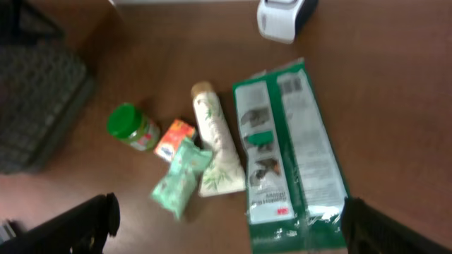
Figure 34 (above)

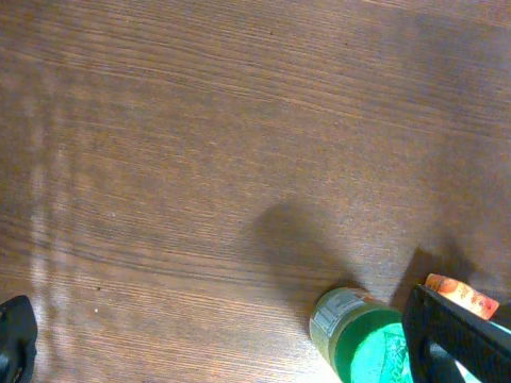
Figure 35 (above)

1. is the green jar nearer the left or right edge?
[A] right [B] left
[A] right
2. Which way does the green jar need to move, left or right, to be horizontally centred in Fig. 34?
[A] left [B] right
[B] right
